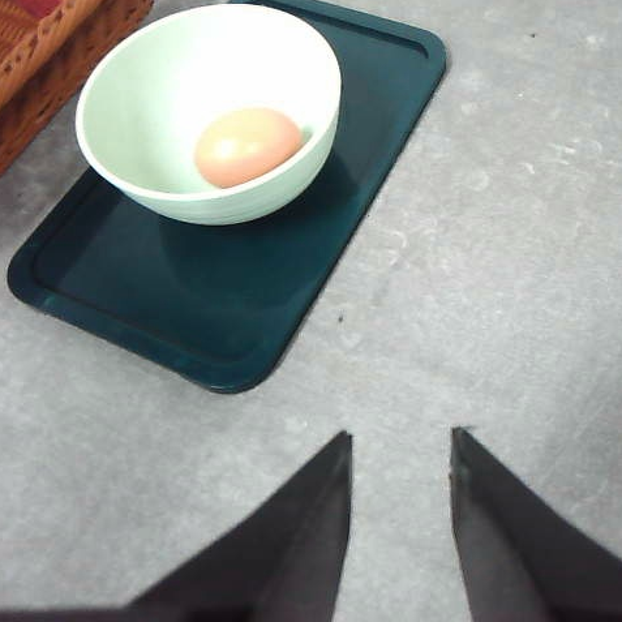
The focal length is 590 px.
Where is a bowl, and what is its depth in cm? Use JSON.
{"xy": [201, 64], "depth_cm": 34.3}
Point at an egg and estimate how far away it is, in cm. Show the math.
Pixel: (251, 140)
Endpoints: (197, 167), (290, 121)
Size in pixels = √((290 − 197)² + (167 − 121)²) = 104 px
Real size ≈ 5.7 cm
Distance = focal length × real size ÷ size in pixels = 590 × 5.7 ÷ 104 = 32.3 cm
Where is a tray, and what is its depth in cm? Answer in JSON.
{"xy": [210, 301], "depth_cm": 31.4}
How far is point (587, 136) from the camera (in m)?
0.358
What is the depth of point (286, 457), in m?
0.280
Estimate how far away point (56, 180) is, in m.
0.358
